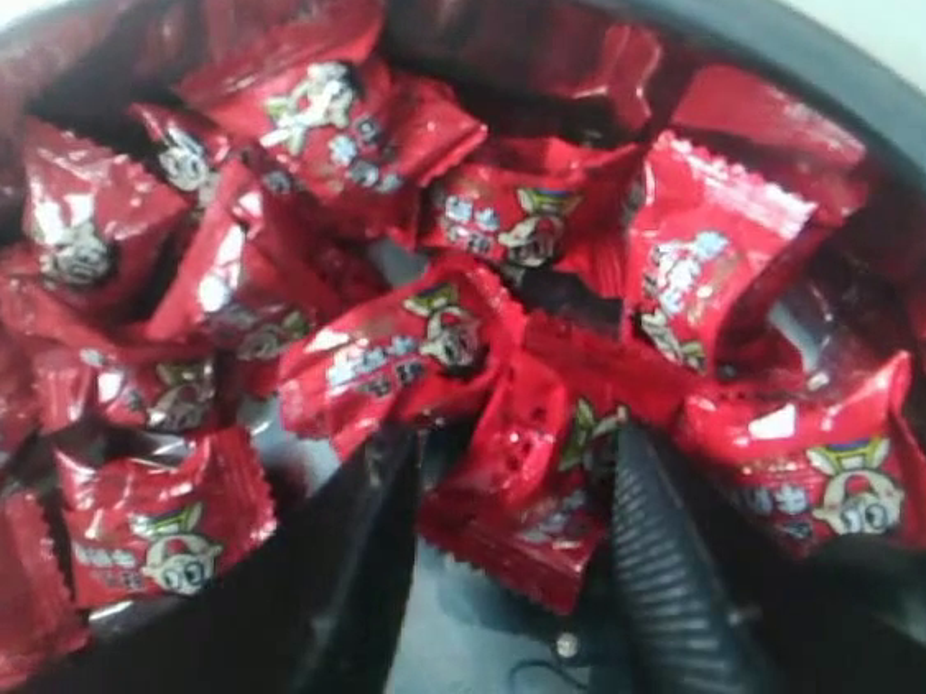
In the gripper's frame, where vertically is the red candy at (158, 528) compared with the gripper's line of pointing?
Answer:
Down 0.012 m
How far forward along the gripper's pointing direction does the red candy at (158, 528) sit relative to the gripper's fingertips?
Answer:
Around 0.005 m
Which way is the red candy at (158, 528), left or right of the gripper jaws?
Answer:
Left
